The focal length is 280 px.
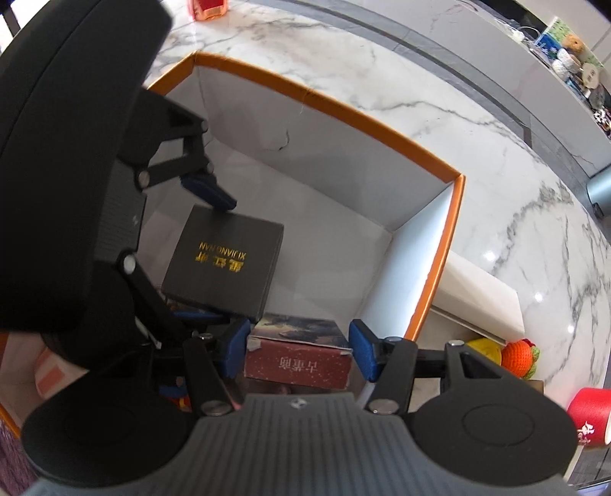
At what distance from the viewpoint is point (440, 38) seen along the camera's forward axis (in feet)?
3.379

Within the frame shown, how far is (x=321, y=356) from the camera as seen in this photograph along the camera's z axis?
117 millimetres

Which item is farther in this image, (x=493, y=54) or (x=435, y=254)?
(x=493, y=54)

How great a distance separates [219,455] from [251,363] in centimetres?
7.9

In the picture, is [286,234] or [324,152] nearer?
[324,152]

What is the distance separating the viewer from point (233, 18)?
0.356 meters

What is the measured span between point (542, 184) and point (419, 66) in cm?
28.2

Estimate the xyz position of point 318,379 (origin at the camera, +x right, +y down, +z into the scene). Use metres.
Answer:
(0.008, 0.053, 0.117)

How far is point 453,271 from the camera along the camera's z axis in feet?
0.809

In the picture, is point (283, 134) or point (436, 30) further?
point (436, 30)

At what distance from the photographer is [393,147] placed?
0.181 metres

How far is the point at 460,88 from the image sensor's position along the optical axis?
98.3cm

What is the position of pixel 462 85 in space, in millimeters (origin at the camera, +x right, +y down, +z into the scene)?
(752, -800, 996)

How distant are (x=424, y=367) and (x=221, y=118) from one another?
25.5 cm

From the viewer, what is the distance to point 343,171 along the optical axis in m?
0.227

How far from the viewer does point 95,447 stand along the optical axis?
35mm

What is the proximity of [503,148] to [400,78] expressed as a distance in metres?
0.194
